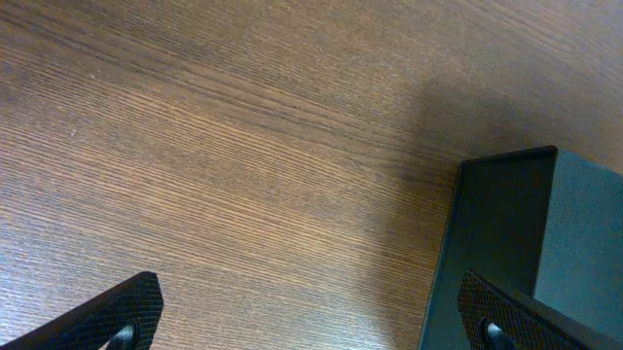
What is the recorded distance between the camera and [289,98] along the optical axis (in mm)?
234

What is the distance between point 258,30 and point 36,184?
0.175m

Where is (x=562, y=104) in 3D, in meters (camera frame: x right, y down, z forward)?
(0.245, -0.070, 0.307)

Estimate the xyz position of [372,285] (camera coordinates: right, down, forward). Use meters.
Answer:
(0.045, 0.083, 0.240)

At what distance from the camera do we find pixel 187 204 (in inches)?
8.25

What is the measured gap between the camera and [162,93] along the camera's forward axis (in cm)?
21.1

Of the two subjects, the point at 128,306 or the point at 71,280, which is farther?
the point at 71,280

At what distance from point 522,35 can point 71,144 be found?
385mm

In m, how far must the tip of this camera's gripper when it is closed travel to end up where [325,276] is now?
0.141

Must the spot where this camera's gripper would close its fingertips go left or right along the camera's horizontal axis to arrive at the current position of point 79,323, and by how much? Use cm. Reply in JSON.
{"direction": "left", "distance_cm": 4.7}

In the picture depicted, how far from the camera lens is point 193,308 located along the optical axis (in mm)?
206

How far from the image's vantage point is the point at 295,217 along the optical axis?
22.8 centimetres

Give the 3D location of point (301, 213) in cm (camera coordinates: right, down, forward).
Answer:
(-0.8, 2.7, 22.9)

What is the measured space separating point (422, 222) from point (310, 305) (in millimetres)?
111

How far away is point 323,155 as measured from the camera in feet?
0.778

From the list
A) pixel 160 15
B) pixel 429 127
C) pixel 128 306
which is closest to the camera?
pixel 128 306

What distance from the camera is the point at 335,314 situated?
0.756 feet

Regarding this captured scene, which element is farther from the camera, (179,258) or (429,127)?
(429,127)

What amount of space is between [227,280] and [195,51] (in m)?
0.160

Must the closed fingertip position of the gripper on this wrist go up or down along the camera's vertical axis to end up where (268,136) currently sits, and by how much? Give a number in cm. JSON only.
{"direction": "up", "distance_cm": 6.2}

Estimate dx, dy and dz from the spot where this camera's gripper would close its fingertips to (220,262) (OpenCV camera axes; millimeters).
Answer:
(-61, 25, 117)

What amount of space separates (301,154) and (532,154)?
154mm

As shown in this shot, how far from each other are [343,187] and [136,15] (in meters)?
0.186

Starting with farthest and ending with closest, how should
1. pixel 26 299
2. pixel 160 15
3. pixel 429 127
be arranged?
pixel 429 127, pixel 160 15, pixel 26 299

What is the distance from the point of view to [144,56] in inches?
8.25

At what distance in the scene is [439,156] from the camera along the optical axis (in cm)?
26.4

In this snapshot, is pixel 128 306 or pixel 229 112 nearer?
pixel 128 306
